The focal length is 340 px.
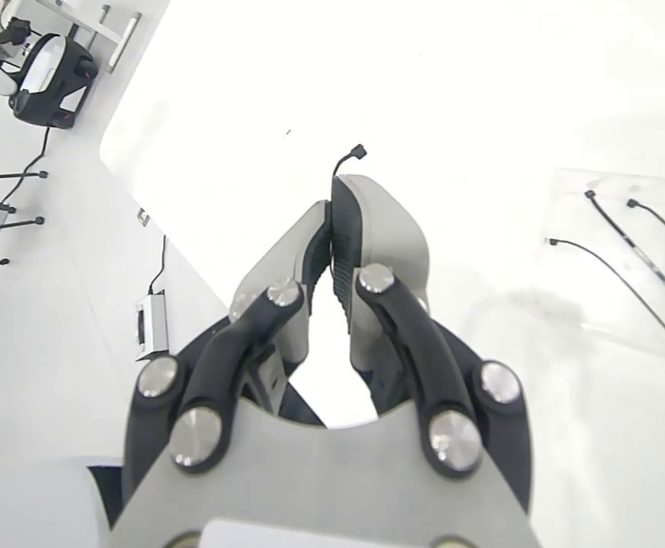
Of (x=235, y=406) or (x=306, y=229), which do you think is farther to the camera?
(x=306, y=229)

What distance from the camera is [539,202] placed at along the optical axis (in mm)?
238

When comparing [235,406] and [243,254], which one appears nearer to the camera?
[235,406]

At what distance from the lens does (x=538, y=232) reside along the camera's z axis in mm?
239

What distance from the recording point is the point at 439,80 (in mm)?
277

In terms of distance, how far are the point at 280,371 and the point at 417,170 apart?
245 millimetres

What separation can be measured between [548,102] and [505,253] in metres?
0.119

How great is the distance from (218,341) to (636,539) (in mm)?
261

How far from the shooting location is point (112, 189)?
2030mm

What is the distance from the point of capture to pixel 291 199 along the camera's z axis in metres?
0.361

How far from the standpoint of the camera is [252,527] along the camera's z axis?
0.054 meters

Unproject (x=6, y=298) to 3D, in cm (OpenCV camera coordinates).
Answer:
(-244.5, 15.0, 262.8)

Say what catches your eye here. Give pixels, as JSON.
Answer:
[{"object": "zip tie", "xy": [355, 154]}]

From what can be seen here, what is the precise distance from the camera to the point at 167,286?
160.2 centimetres

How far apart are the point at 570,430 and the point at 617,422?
0.080 feet

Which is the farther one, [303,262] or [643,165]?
[643,165]

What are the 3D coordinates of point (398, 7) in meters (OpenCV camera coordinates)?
(0.070, -0.279, 0.301)

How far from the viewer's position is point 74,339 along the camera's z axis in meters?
2.038
